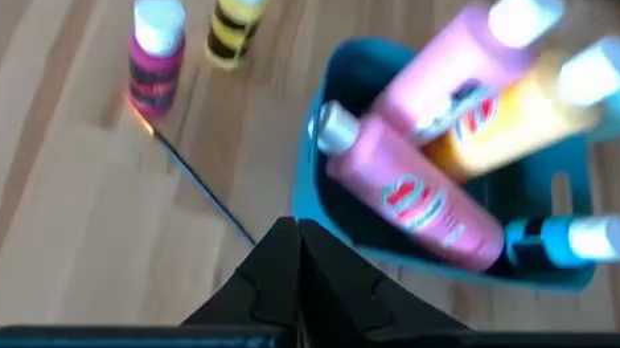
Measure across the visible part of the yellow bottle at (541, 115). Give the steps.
Real size ≈ 4.1 cm
Edge pixels: (516, 83), (560, 139)
Apparent size = √((560 - 516)² + (139 - 83)²) = 71 px
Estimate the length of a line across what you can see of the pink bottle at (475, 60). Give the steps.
Real size ≈ 4.7 cm
Edge pixels: (444, 27), (502, 88)
Apparent size = √((502 - 444)² + (88 - 27)²) = 84 px
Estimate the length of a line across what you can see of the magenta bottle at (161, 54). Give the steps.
Real size ≈ 3.1 cm
Edge pixels: (129, 54), (182, 55)
Apparent size = √((182 - 129)² + (55 - 54)²) = 53 px
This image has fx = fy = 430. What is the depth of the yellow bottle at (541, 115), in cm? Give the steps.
Distance = focal length · real size / apparent size = 430 · 4.1 / 71 = 24.8 cm
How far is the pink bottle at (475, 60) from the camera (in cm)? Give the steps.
Distance = focal length · real size / apparent size = 430 · 4.7 / 84 = 24.1 cm
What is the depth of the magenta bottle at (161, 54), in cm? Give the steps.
Distance = focal length · real size / apparent size = 430 · 3.1 / 53 = 25.2 cm
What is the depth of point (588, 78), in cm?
21.9
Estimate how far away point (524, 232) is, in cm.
29.3
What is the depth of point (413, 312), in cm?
6.2
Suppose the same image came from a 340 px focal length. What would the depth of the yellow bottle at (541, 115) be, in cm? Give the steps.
Distance = focal length · real size / apparent size = 340 · 4.1 / 71 = 19.6 cm
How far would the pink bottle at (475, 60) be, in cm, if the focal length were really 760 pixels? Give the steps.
Distance = focal length · real size / apparent size = 760 · 4.7 / 84 = 42.5 cm
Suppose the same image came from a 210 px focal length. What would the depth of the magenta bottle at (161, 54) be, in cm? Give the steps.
Distance = focal length · real size / apparent size = 210 · 3.1 / 53 = 12.3 cm
